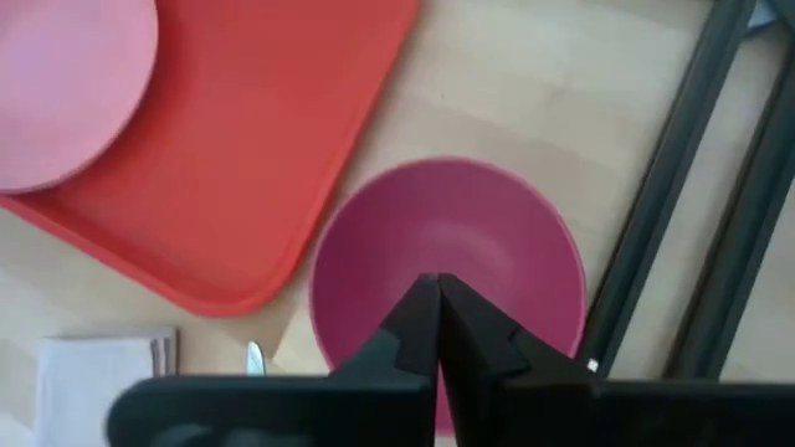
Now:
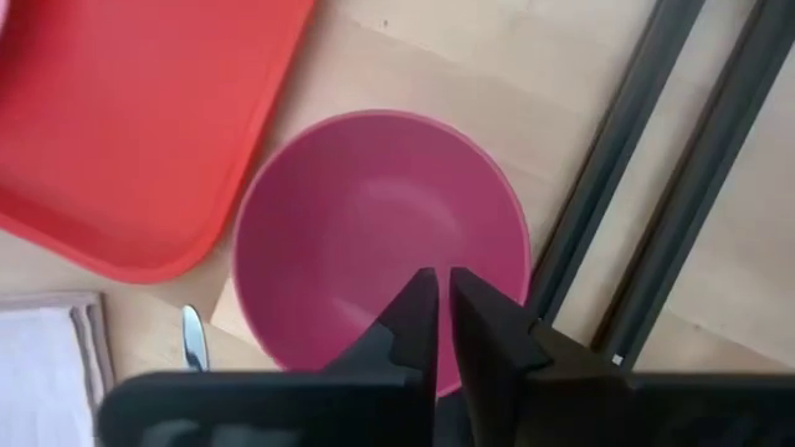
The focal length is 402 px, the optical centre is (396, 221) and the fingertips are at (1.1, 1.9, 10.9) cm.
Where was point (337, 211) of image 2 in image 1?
[400, 252]
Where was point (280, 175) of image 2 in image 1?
[354, 213]
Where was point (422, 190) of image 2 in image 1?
[480, 234]
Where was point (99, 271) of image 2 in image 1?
[181, 305]
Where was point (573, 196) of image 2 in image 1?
[621, 244]
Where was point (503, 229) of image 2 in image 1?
[559, 272]
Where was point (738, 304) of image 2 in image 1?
out of view
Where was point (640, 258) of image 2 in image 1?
[697, 306]
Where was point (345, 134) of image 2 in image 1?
[414, 181]
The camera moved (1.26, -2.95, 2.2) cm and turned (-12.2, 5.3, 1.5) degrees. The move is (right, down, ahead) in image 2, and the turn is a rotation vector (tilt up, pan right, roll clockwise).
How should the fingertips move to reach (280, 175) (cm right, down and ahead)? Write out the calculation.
In image 1: (354, 213)
Lens distortion: small
With the camera's turn undone = (354, 213) rotated by (12.2, -5.3, -1.5) degrees = (313, 127)
Shift in y = 127 - 175 = -48 px
Pixels from centre = 127 - 221 = -94 px
Depth = (focal length * move down - pixels from centre * move ahead) / shift = (402 * (-2.95) - (-94) * 2.2) / (-48) = (-1185.9 - (-206.8)) / (-48) = -979.1 / (-48) = 20.4 cm
Right of the camera = (x - centre x) * depth / focal length = (280 - 396) * 20.4 / 402 = -5.9 cm
Down from the camera = (y - centre y) * depth / focal length = (175 - 221) * 20.4 / 402 = -2.3 cm
From the fingertips = (right, down, depth) - fingertips = (-5.9, -2.3, 20.4) - (1.1, 1.9, 10.9) = (-7.0, -4.2, 9.5) cm
Would closing now pinch that exact spot? no
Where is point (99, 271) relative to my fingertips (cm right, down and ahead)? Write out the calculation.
In image 1: (181, 305)
Lens distortion: small
With the camera's turn undone = (181, 305) rotated by (12.2, -5.3, -1.5) degrees = (138, 227)
Shift in y = 227 - 271 = -44 px
Pixels from centre = 227 - 221 = 6 px
Depth = (focal length * move down - pixels from centre * move ahead) / shift = (402 * (-2.95) - 6 * 2.2) / (-44) = (-1185.9 - 13.2) / (-44) = -1199.1 / (-44) = 27.3 cm
Right of the camera ~ -20.4 cm
Down from the camera ~ 3.4 cm
From the fingertips = (right, down, depth) - fingertips = (-20.4, 3.4, 27.3) - (1.1, 1.9, 10.9) = (-21.5, 1.5, 16.4) cm
Would closing now pinch that exact spot? no
